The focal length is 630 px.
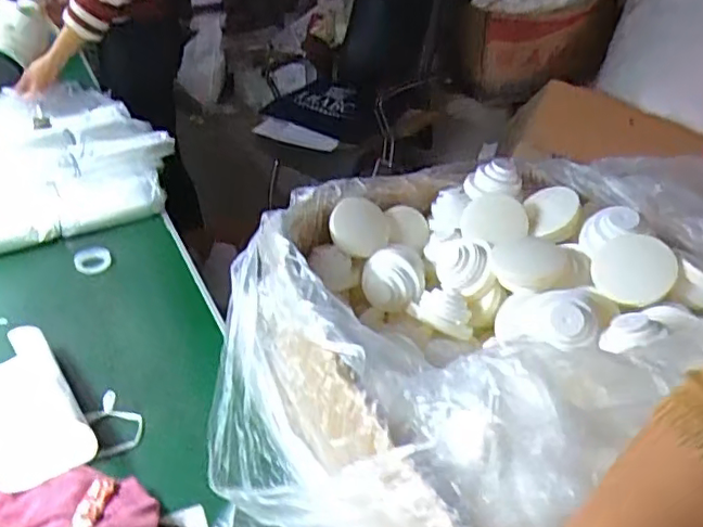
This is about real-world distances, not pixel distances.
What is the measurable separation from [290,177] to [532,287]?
1794 millimetres

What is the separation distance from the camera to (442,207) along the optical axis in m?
0.985

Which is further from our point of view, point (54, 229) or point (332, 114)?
point (332, 114)

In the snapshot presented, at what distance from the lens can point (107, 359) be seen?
838 mm

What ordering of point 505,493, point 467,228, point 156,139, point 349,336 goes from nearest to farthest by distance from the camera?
point 505,493 < point 349,336 < point 467,228 < point 156,139

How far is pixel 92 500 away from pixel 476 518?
39.6 cm

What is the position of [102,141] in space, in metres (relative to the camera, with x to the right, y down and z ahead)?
(-0.514, -0.252, 1.273)

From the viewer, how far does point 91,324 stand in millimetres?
900

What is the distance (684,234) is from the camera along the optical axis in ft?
2.667

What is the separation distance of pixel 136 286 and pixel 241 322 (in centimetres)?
30.8

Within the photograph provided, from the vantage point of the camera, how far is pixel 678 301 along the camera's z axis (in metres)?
0.760

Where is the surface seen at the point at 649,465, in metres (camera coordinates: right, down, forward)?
(0.152, 0.103, 0.333)

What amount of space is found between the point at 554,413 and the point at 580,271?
0.398m

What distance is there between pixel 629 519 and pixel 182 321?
0.720 metres

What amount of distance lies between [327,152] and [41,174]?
1.227m

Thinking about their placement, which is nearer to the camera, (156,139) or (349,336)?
(349,336)

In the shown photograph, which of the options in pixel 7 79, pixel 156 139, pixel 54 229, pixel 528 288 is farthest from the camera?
pixel 7 79

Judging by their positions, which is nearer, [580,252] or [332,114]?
[580,252]

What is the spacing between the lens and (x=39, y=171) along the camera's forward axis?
3.921ft

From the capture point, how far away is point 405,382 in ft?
1.854

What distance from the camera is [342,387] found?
578mm

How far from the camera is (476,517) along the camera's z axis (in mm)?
447

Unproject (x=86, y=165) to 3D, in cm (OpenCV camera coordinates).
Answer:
(-52.2, -19.3, 121.2)
